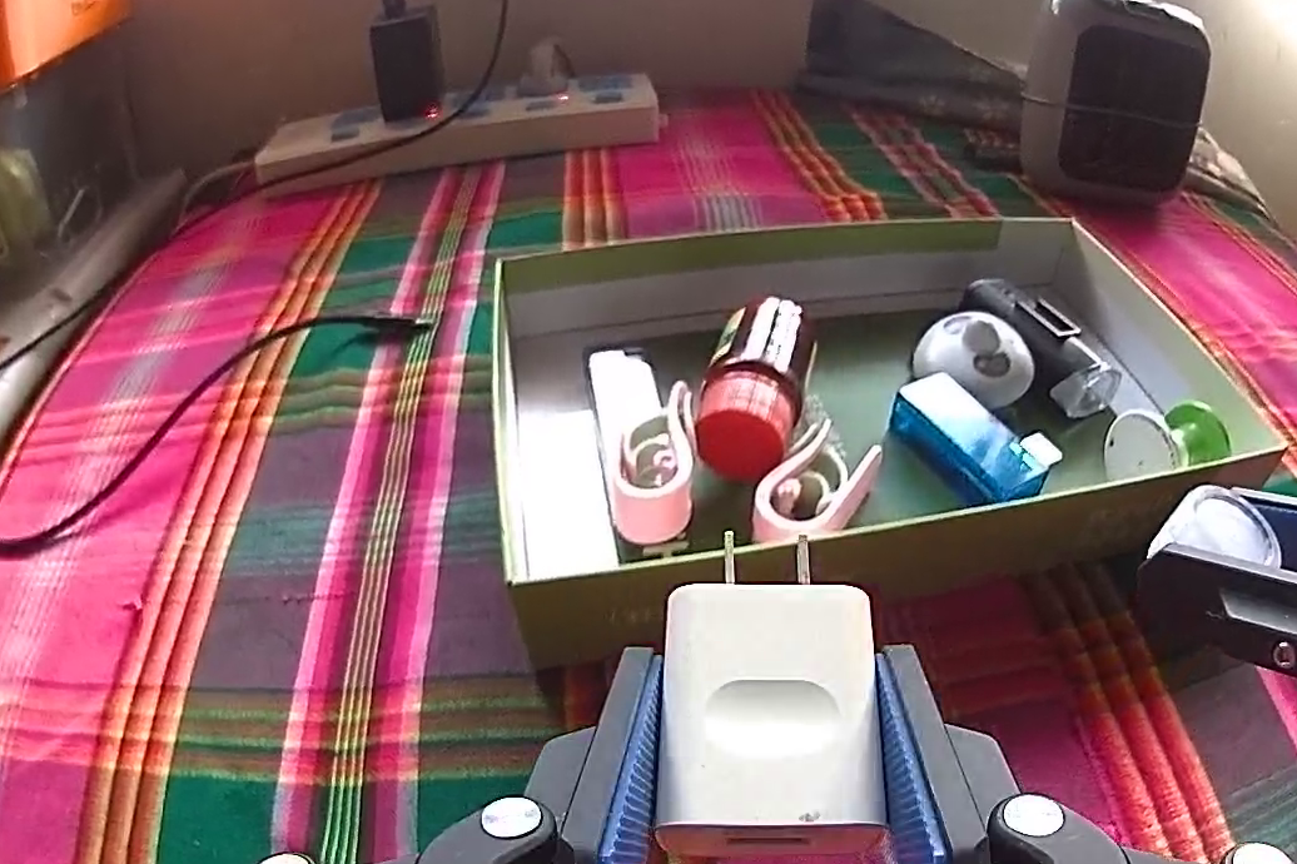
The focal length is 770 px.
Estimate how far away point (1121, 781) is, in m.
0.17
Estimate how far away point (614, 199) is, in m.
0.37
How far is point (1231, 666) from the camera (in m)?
0.19
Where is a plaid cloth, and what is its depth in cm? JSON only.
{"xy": [273, 650], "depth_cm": 17.8}
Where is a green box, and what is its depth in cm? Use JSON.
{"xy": [871, 288], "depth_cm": 30.3}
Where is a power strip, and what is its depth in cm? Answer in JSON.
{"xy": [614, 108], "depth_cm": 41.4}
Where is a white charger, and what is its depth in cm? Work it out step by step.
Location: (766, 695)
Edges: (662, 695), (874, 695)
Span in pixels = 874 − 662 = 212 px
Real span ≈ 3.0 cm
Distance from the camera = focal length × real span ÷ span in pixels = 770 × 3.0 ÷ 212 = 10.9 cm
